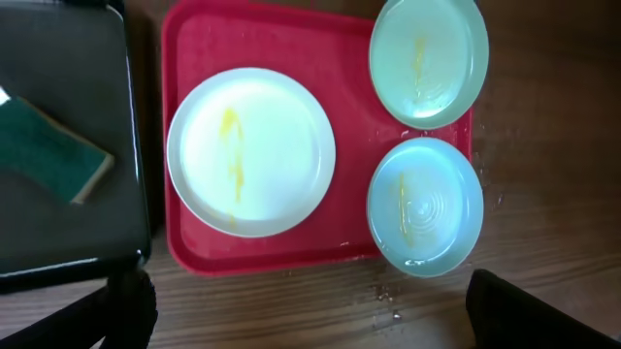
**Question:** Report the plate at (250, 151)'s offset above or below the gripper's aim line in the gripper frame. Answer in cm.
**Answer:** Down 6.2 cm

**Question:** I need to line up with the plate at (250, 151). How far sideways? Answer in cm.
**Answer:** Left 6.9 cm

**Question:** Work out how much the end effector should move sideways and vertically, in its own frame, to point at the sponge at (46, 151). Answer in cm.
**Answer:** Left 23.3 cm and down 3.0 cm

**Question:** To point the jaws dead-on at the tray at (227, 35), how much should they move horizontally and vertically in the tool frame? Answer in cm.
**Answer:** Left 9.2 cm and up 5.9 cm

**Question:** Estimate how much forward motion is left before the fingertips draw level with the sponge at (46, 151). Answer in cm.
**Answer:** Approx. 18.4 cm

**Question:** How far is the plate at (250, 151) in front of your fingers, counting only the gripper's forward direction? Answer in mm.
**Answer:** Approx. 265 mm

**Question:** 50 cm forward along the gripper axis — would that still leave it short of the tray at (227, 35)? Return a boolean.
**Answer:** False

